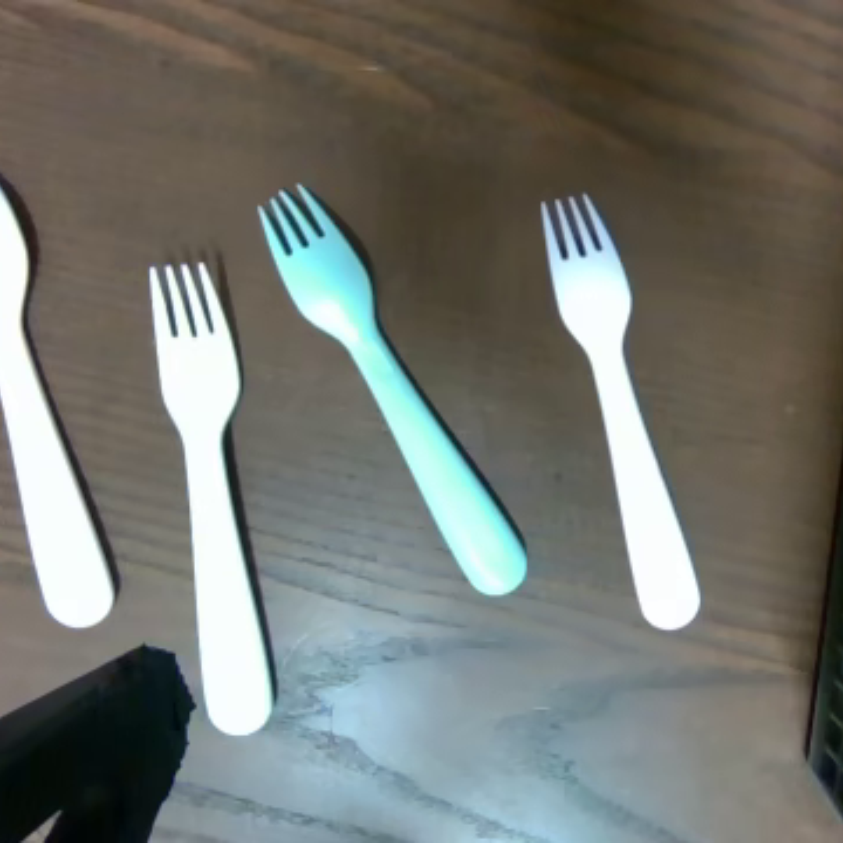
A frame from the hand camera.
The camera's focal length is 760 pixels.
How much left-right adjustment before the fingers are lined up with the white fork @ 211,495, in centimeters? Lining my fingers up with the white fork @ 211,495 takes a sideways move of 11 centimeters left.
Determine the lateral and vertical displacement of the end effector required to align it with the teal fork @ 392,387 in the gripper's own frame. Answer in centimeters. To line the gripper up with the teal fork @ 392,387 in its own frame, it should move 5 centimeters left and 3 centimeters down.
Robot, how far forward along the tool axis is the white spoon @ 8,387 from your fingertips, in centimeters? The approach depth from the fingertips to the white spoon @ 8,387 is about 16 centimeters.
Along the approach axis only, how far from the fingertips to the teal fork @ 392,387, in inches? Measured along the approach axis, the fingertips are short of the teal fork @ 392,387 by 7 inches.
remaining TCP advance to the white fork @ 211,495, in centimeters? Projected onto the approach axis, the distance from the fingertips to the white fork @ 211,495 comes to 15 centimeters.
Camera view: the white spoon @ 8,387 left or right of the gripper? To bring the tool in line with the white spoon @ 8,387, nudge it left.
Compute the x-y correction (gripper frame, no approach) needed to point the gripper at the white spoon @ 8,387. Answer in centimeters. To line the gripper up with the white spoon @ 8,387 in its own frame, it should move 18 centimeters left and 3 centimeters down.
